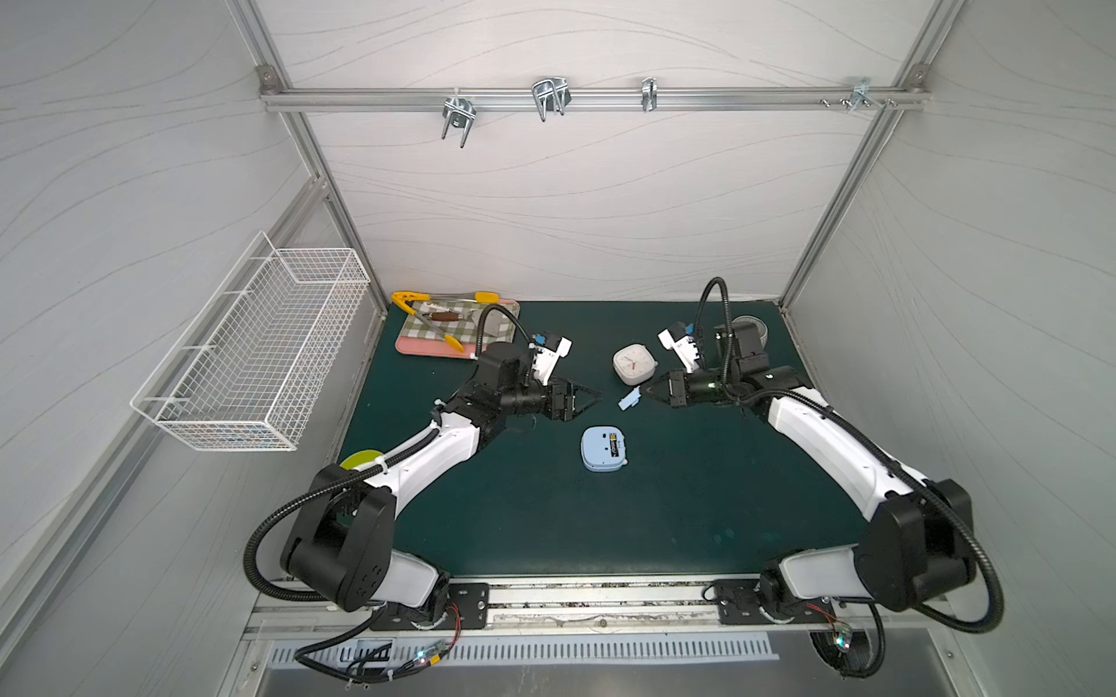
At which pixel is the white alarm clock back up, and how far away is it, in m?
(635, 363), 1.063 m
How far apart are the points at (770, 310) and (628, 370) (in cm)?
51.9
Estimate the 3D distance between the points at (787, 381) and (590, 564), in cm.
49.1
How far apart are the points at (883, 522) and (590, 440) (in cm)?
56.5
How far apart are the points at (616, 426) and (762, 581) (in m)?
0.394
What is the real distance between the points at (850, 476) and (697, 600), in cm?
42.8
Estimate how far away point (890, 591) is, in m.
0.445
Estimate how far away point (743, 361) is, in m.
0.651
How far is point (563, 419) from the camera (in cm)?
71.3
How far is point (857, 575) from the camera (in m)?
0.481
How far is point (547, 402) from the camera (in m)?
0.731
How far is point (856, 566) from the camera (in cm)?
48.1
